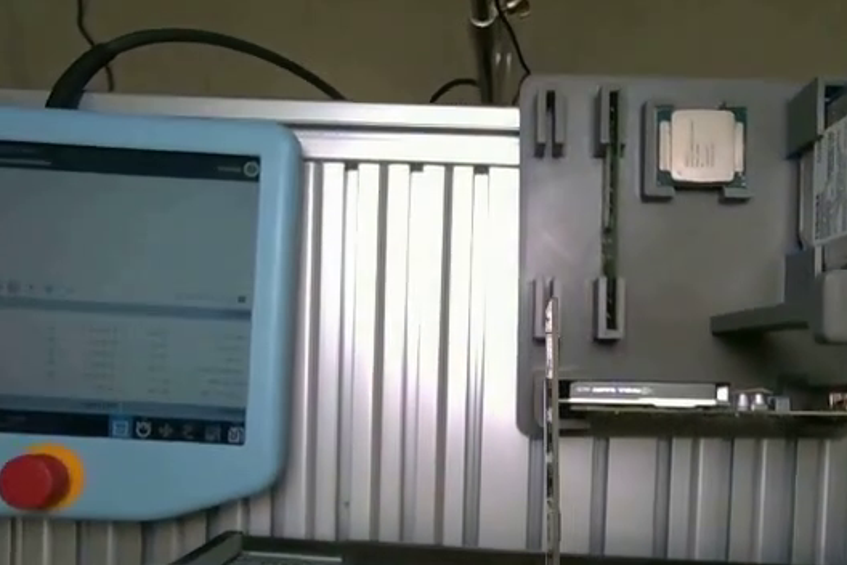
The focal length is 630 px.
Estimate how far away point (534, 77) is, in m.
0.379
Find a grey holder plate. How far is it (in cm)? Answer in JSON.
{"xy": [748, 262], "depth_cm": 38.1}
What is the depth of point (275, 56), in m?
0.470
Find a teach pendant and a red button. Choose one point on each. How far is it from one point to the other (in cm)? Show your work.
Teach pendant: pixel (132, 308), depth ≈ 35.4 cm
Red button: pixel (34, 479), depth ≈ 33.0 cm
Gap across the image ≈ 10.0 cm
Depth gap = 35.4 - 33.0 = 2.4 cm
Distance = sqrt(gap across the image^2 + depth gap^2) = sqrt(10.0^2 + 2.4^2) = 10.3 cm
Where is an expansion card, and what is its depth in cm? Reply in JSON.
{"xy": [698, 402], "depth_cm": 30.6}
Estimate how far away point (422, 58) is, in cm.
123.4
